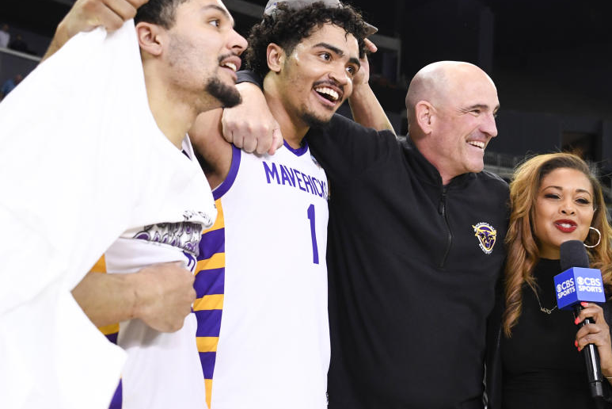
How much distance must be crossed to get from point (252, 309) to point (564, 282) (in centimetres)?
90

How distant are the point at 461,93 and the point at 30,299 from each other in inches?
65.1

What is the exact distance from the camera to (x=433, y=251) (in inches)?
85.8

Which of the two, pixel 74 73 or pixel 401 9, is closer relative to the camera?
pixel 74 73

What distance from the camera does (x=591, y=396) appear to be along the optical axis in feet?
6.73

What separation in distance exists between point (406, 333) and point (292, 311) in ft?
1.55

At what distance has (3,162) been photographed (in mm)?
1100

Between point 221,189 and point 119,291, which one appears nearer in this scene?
point 119,291

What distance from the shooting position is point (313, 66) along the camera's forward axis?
2093mm

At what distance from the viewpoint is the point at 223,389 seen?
1706 millimetres

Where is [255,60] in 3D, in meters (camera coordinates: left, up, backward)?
(0.16, 0.46, -2.31)

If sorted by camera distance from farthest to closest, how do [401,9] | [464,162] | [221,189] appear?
[401,9] → [464,162] → [221,189]

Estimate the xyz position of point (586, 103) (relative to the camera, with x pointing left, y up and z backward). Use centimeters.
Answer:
(-923, 331, -2374)

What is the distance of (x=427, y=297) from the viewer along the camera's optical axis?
2.14 metres

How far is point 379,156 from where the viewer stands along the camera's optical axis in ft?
7.43

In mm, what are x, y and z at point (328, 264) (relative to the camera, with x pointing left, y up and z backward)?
(-71, -193, -2287)

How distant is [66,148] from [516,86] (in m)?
24.4

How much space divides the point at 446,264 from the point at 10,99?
1.41 meters

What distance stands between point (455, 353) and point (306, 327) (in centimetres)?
57

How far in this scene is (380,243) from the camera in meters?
2.18

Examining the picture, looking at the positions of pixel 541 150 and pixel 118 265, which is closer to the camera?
pixel 118 265

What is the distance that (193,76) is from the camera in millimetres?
1451

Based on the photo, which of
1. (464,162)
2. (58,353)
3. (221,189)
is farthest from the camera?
(464,162)
